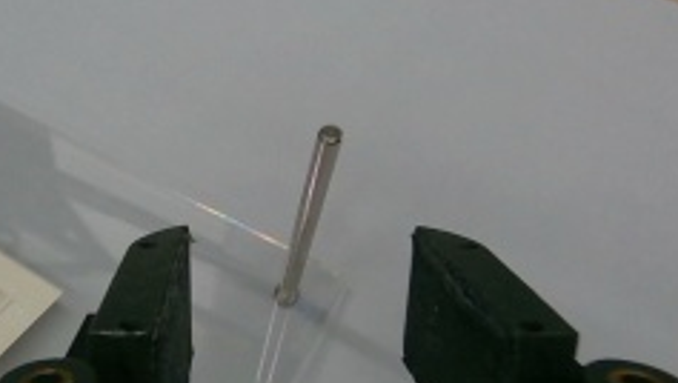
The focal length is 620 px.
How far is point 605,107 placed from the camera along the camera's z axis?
0.270 m

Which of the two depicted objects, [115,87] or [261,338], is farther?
[115,87]

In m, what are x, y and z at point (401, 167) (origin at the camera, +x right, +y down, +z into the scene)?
(0.022, -0.008, 0.232)

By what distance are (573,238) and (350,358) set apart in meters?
0.093

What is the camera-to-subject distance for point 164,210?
0.203 m

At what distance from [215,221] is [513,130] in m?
0.123

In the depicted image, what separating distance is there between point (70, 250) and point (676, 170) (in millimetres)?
222

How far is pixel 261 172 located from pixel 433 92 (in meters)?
0.082

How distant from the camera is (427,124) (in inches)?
9.77

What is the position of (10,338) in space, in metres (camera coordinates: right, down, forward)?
(-0.095, 0.042, 0.165)

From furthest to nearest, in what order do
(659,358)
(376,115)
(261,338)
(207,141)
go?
(376,115) → (207,141) → (659,358) → (261,338)

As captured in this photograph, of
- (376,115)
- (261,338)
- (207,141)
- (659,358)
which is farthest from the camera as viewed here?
(376,115)

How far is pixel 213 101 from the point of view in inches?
9.36

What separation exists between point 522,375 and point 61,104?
0.203 m

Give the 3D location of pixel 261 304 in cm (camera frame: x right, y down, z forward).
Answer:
(-2.4, 3.5, 18.8)

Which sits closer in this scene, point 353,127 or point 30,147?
point 30,147

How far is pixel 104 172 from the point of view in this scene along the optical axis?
0.683 feet

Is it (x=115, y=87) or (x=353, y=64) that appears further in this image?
(x=353, y=64)

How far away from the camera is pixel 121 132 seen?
220 millimetres

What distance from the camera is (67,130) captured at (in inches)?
8.56

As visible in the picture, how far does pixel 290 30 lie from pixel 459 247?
195 millimetres

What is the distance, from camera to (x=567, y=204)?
23.4cm

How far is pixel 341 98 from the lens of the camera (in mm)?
249
